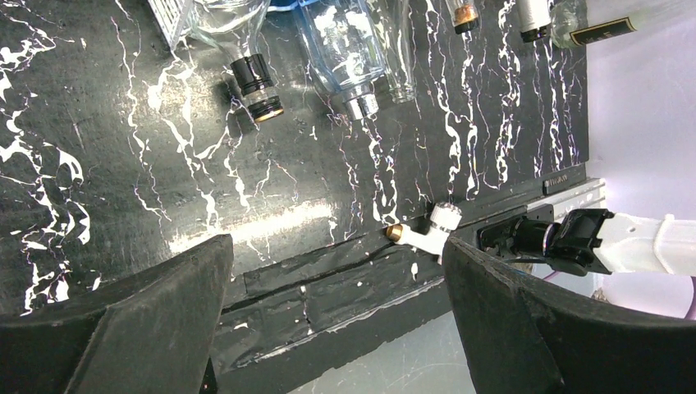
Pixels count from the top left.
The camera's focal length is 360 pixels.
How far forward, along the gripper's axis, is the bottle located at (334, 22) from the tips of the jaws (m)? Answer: 0.248 m.
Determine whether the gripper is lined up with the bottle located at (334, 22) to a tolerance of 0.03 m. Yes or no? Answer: Yes.
